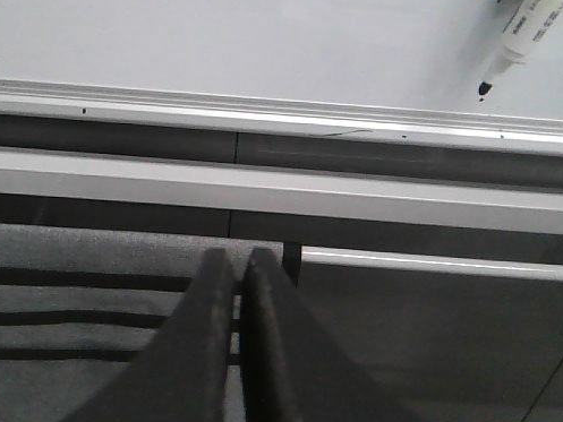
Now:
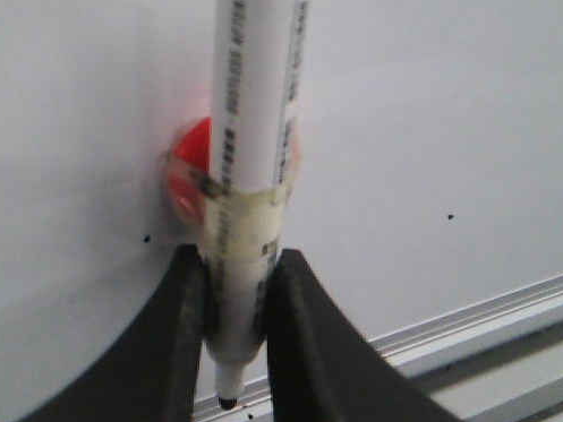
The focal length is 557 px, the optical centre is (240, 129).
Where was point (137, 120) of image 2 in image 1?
out of view
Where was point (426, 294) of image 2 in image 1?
out of view
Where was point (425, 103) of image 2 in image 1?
out of view
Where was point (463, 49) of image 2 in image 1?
out of view
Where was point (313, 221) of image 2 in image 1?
out of view
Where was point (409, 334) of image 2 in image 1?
out of view
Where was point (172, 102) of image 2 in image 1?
out of view
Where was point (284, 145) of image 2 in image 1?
out of view
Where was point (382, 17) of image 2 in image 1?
out of view
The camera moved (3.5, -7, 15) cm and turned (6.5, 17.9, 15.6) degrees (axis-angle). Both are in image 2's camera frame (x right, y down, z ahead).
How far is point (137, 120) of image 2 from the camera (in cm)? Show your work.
Same point in image 1: out of view, so can't triangulate
Estimated depth ≈ 11.6 cm
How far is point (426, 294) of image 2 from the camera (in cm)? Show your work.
Same point in image 1: out of view, so can't triangulate
Estimated depth ≈ 18.0 cm
